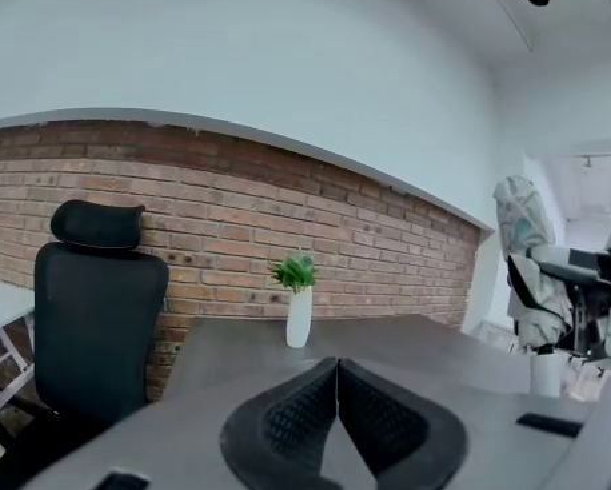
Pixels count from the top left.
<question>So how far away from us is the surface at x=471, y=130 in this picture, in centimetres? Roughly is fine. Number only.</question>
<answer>101</answer>
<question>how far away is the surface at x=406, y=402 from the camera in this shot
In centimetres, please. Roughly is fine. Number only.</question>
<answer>5</answer>
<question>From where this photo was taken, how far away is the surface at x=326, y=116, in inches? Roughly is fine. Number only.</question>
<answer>27</answer>
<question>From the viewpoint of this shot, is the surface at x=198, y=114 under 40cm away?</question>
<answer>no</answer>
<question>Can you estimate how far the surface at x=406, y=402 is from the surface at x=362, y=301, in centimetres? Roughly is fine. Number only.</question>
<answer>95</answer>
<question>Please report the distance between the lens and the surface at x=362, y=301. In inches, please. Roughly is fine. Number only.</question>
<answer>37</answer>
